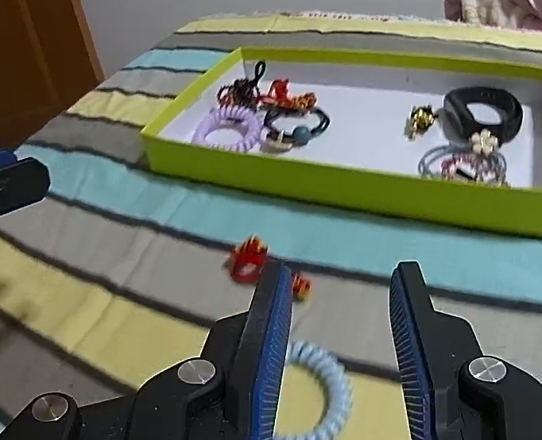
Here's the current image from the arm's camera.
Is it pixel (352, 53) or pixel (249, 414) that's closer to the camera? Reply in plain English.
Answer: Pretty sure it's pixel (249, 414).
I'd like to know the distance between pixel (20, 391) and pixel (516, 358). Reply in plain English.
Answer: Around 24.9 cm, point to point.
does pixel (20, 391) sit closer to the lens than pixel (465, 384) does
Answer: no
